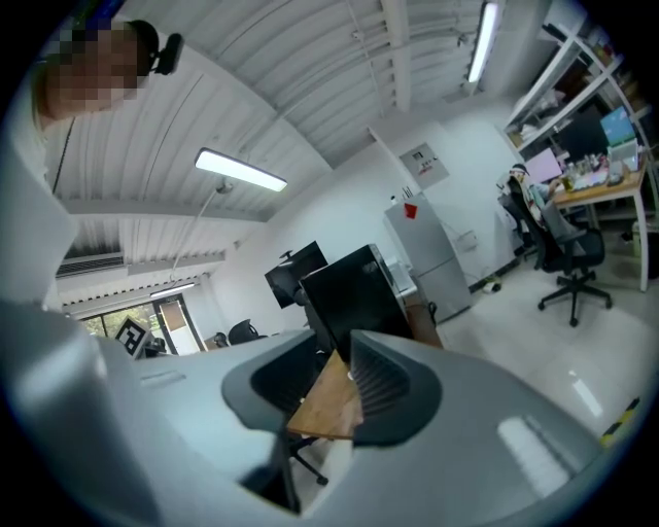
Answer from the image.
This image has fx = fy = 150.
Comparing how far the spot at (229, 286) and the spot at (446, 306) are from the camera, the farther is the spot at (229, 286).
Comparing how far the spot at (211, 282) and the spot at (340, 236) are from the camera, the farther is the spot at (211, 282).
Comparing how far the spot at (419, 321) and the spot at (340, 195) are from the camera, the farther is the spot at (340, 195).
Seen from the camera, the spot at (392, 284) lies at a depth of 0.68 m.
